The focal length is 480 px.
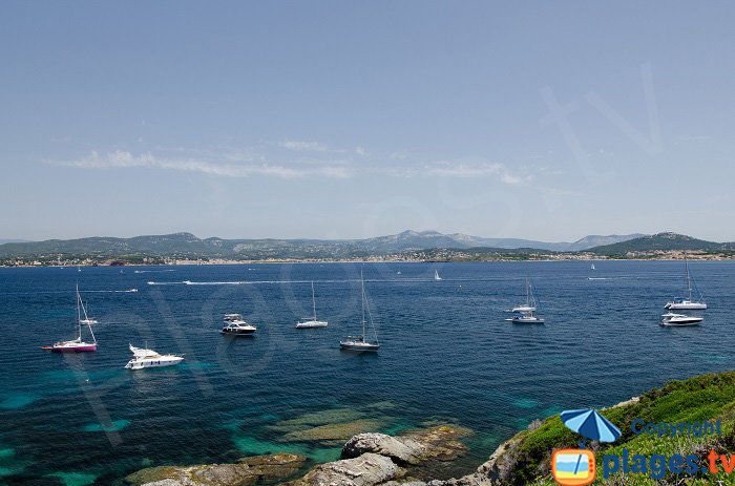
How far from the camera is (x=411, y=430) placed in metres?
42.3

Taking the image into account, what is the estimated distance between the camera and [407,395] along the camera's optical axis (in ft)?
174

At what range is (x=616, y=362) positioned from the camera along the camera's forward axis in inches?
2579

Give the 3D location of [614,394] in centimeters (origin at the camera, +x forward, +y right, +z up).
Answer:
(5153, 2655, -1623)

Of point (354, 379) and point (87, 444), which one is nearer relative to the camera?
point (87, 444)

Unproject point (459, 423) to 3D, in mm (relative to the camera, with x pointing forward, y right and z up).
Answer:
(43938, 8409, -16531)

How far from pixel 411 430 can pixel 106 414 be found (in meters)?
30.2

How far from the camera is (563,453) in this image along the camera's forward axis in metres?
13.7

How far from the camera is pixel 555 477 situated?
1328 cm

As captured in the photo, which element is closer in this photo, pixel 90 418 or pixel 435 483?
pixel 435 483

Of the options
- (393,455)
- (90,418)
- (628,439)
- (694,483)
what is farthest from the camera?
(90,418)

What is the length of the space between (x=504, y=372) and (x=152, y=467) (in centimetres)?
4314

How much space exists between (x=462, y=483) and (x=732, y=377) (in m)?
17.7

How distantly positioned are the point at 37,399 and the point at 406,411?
40.4m

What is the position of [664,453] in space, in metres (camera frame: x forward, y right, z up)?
(17.55, 10.84, -7.71)

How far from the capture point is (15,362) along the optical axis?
69.0 metres

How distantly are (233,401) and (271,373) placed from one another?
41.3ft

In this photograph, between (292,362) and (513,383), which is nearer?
(513,383)

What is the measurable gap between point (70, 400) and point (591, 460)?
55.8 metres

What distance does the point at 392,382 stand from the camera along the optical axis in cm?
5869

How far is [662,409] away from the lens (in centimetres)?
2747

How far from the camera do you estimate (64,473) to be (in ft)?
114

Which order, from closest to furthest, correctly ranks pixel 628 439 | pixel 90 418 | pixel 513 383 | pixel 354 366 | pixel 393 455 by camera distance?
pixel 628 439 → pixel 393 455 → pixel 90 418 → pixel 513 383 → pixel 354 366
